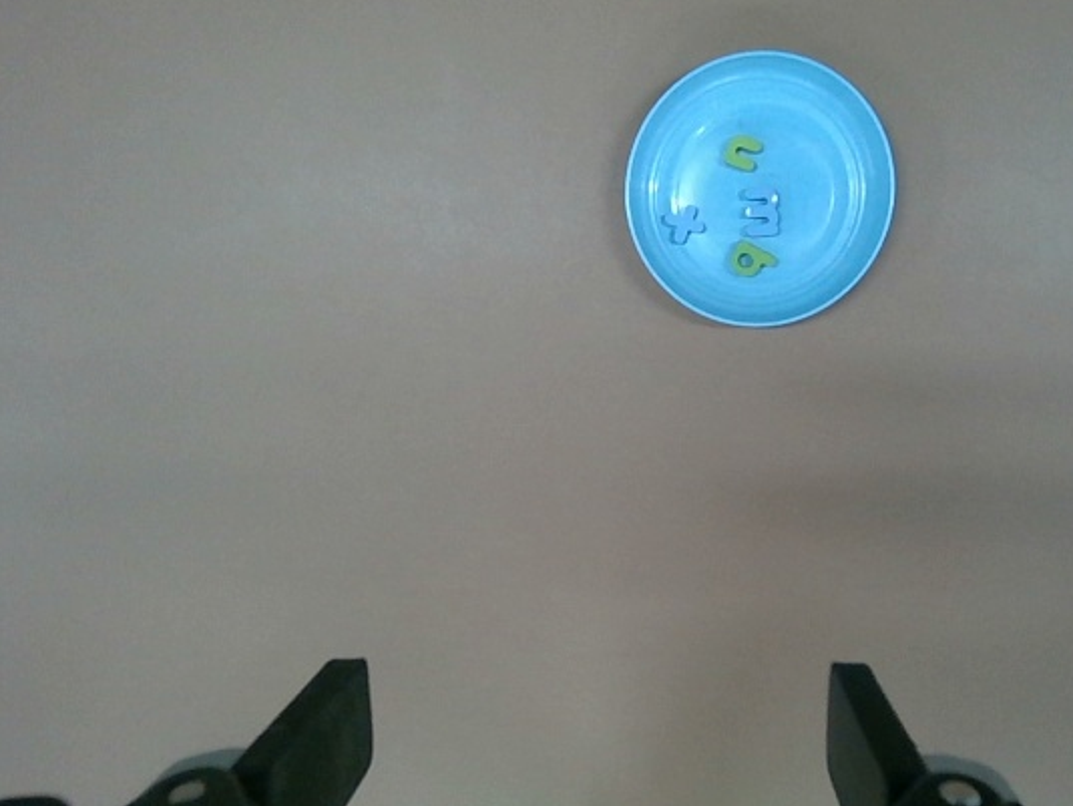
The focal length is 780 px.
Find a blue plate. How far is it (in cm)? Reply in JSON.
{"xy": [660, 133], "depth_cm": 58.3}
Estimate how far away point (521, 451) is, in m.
0.646
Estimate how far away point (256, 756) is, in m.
0.116
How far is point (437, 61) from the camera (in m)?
0.595
